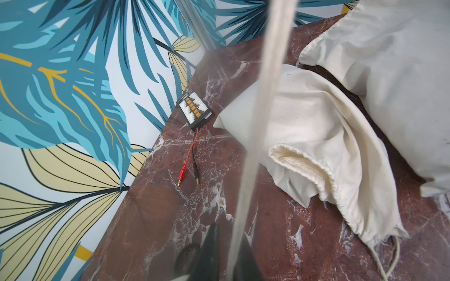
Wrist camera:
- Given the gripper's current pointing direction, how far ahead of the fingertips is the drawstring?
- around 1.6 in
- The cloth at (324, 154) is on the left or the right of the end effector?
- right
- Depth reading at the cloth at (324, 154)?
- around 6.5 in
- Which direction, left or right, aligns the end effector with the drawstring?
- right
